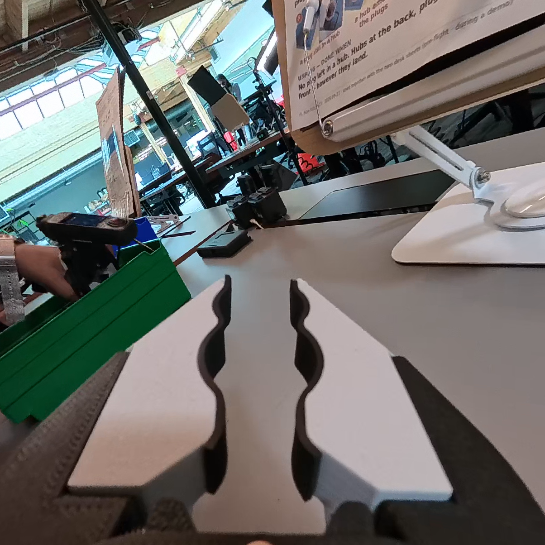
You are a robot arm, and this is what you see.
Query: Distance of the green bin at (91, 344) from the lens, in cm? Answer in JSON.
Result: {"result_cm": 45.6}
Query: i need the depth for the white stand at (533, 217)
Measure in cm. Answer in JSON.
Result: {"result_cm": 29.9}
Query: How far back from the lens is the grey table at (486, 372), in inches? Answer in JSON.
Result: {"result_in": 8.1}
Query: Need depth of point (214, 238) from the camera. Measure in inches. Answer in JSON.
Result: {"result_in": 29.2}
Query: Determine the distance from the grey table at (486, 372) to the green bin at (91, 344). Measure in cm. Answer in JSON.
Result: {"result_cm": 43.6}
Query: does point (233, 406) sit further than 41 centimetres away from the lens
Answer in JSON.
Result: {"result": false}
